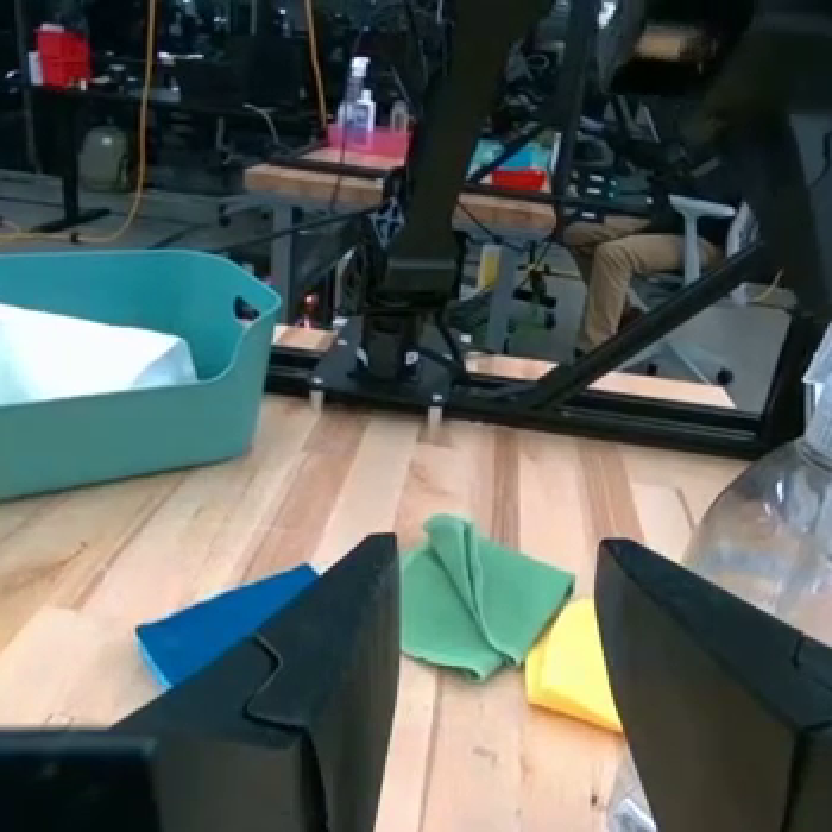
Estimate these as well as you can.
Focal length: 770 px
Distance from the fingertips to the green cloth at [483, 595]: 14.3 in.
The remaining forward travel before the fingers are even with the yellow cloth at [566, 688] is 9.8 in.
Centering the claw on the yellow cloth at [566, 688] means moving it 2.3 in right and 8.4 in down.
